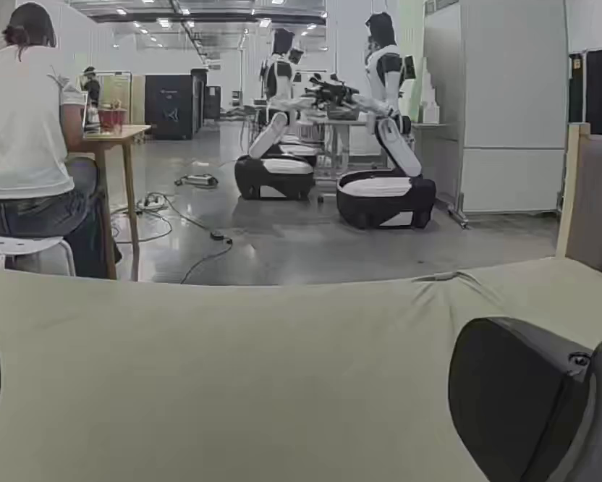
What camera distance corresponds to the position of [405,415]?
1.847 feet

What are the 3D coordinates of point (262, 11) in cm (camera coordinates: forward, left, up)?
(681.1, 63.3, 425.1)

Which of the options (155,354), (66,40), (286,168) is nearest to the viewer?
(155,354)

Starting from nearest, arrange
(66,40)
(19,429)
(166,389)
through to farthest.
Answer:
(19,429) → (166,389) → (66,40)

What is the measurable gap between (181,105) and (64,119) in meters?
6.09

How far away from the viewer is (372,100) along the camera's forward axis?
260.8 centimetres

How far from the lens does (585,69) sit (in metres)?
3.46

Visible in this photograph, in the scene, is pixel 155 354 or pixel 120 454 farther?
pixel 155 354

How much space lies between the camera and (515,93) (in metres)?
2.77

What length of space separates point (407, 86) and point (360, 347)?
2651mm

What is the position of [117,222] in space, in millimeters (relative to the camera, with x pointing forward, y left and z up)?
(2751, 1293, 88)

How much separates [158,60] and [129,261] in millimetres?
6122

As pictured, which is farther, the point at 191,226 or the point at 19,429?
the point at 191,226

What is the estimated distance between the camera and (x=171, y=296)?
0.86m

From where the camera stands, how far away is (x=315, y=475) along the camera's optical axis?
45.8 cm

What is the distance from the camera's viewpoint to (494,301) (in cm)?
88.3

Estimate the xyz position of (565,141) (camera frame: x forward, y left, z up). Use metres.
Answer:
(2.891, -2.168, 0.634)

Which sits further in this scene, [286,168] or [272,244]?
[286,168]

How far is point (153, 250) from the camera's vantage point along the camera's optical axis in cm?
232.9

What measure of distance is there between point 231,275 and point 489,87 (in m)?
2.26

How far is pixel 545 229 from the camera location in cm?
283.5

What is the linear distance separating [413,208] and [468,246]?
1.573 ft

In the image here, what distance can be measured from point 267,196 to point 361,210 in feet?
3.60
